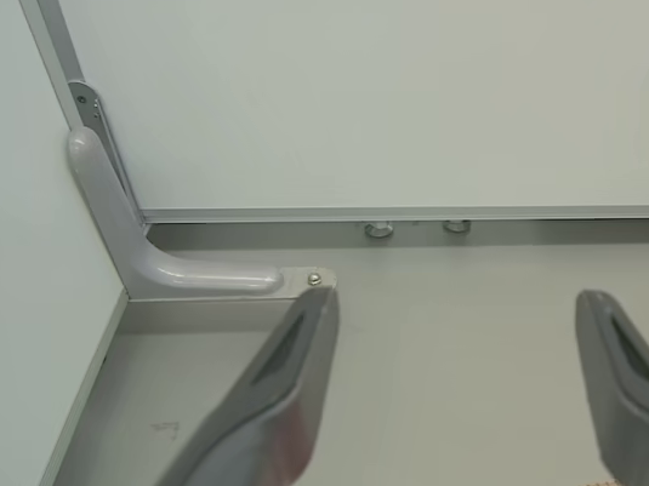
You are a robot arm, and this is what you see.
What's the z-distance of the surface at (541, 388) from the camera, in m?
0.593 m
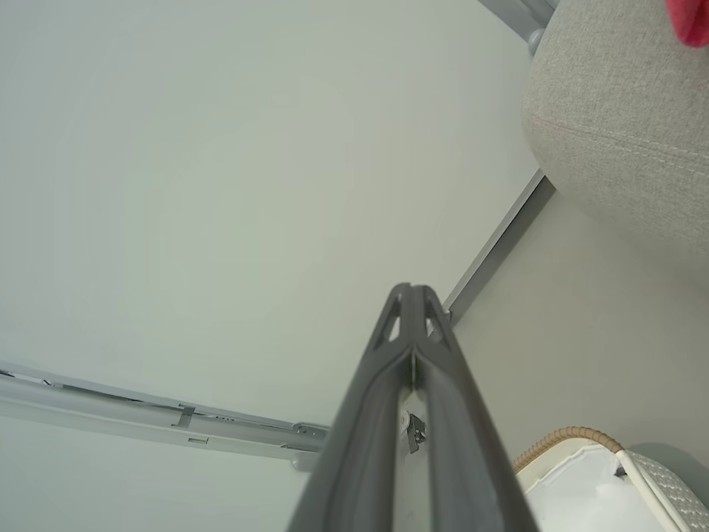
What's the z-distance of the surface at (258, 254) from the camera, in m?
0.688 m
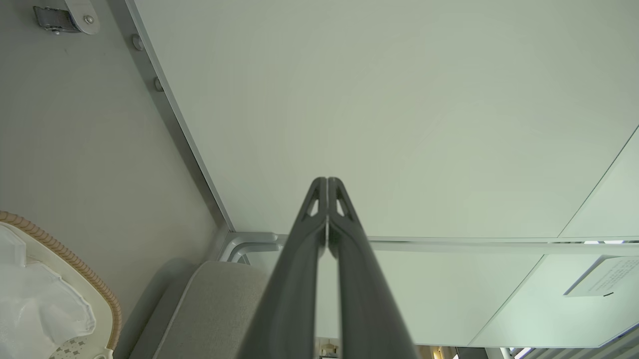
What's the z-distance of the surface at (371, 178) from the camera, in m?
0.696 m
